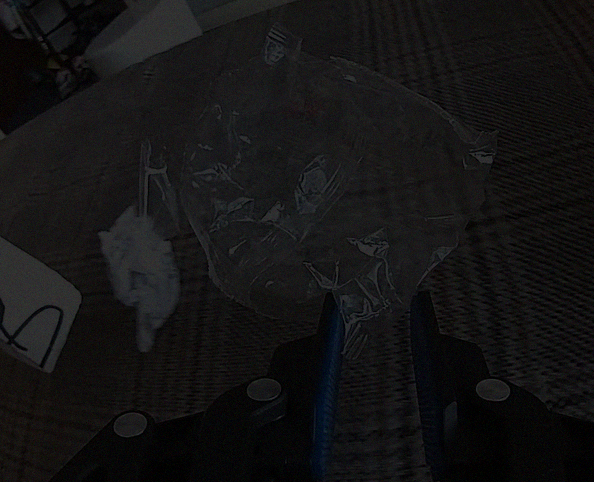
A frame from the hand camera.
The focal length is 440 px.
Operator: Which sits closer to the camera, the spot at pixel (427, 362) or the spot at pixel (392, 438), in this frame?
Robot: the spot at pixel (427, 362)
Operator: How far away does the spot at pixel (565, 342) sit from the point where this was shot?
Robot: The camera is 12.1 cm from the spot at pixel (565, 342).
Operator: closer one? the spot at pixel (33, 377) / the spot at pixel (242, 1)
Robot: The spot at pixel (33, 377) is nearer.
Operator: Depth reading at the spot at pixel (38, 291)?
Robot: Approximately 17.8 cm.
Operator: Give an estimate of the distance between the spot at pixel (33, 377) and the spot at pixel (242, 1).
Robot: I'd say 137.4 cm.
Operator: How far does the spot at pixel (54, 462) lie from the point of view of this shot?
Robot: The camera is 17.9 cm from the spot at pixel (54, 462).
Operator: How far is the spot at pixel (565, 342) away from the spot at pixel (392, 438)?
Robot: It comes to 6.5 cm.
